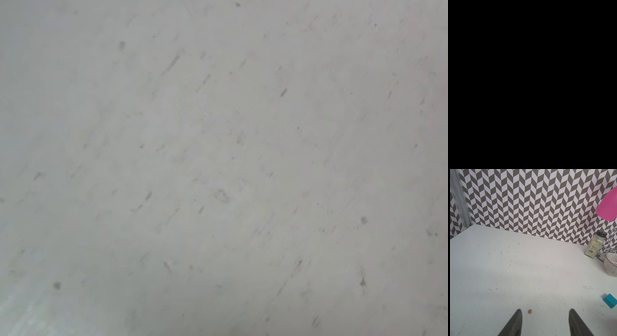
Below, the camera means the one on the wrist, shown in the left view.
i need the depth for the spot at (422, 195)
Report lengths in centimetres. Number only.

9.7

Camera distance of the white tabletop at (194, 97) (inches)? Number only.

4.3

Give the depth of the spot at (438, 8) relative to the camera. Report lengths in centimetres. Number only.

10.4

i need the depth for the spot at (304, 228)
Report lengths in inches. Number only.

4.0

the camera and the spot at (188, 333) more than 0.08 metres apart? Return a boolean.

true

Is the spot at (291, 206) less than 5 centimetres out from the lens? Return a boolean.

false

